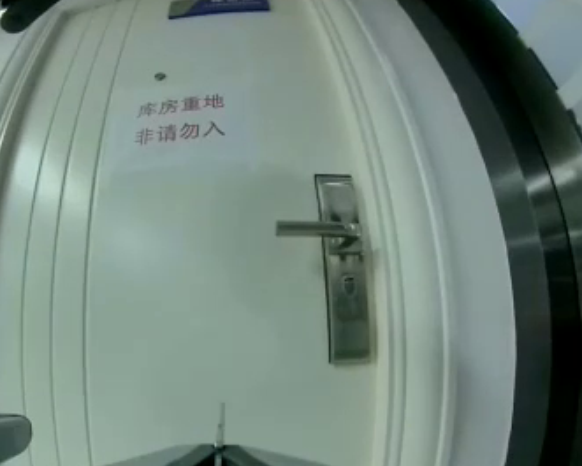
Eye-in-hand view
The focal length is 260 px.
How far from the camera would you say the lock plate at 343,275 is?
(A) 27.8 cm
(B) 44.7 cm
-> (B)
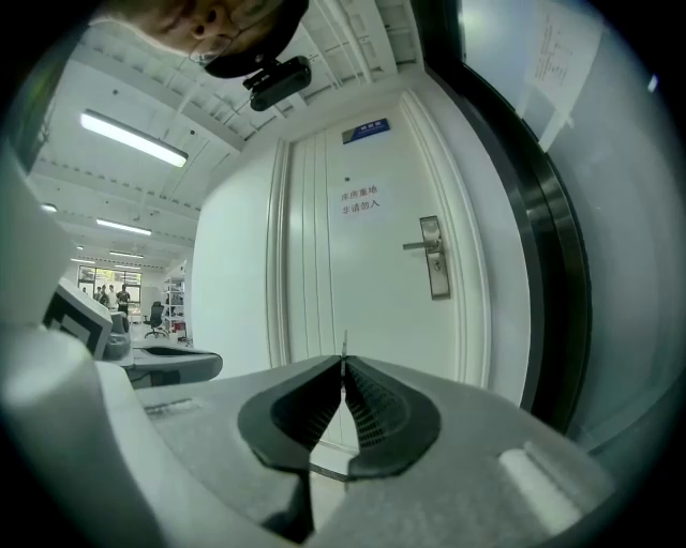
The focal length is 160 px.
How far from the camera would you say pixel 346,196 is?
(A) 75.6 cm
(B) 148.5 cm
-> (A)
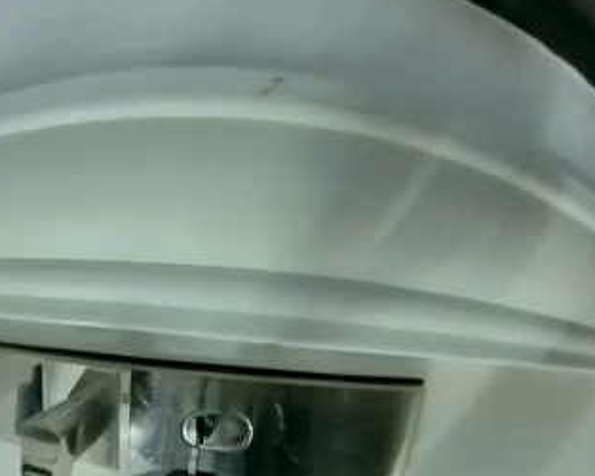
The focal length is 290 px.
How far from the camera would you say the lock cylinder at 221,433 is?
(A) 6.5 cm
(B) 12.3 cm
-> (B)
